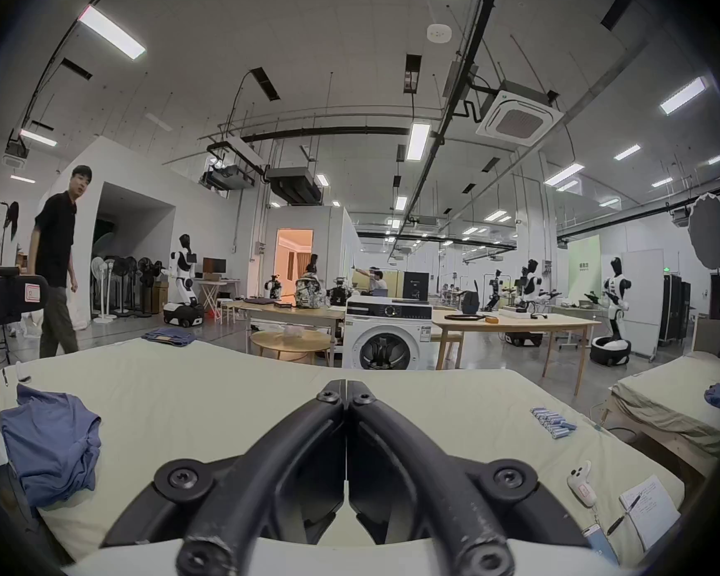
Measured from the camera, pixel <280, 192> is 221.9 in away.
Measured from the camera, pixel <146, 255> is 155.5 in away.
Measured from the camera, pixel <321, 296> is 74.5 in away.
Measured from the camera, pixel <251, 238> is 231.5 in away.
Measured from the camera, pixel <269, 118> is 195.5 in away.
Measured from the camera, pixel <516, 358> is 118.8 in away.
